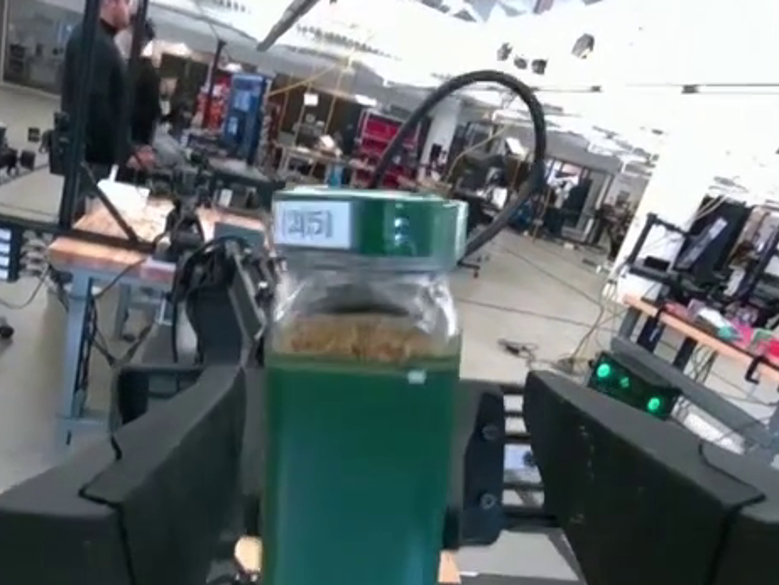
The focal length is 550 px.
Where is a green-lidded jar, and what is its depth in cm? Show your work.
Pixel: (365, 338)
Endpoints: (267, 396), (453, 405)
Size in the image = sqrt((453 - 267)^2 + (405 - 396)^2) = 186 px
Actual size ≈ 3.6 cm
Distance = focal length * actual size / size in the image = 550 * 3.6 / 186 = 10.6 cm
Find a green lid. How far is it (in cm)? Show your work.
Pixel: (365, 222)
Endpoints: (364, 255), (372, 192)
Size in the image = sqrt((372 - 364)^2 + (255 - 192)^2) = 64 px
Actual size ≈ 1.2 cm
Distance = focal length * actual size / size in the image = 550 * 1.2 / 64 = 10.3 cm
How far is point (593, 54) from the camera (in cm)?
509.1
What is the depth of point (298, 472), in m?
0.109
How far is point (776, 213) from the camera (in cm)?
381.6
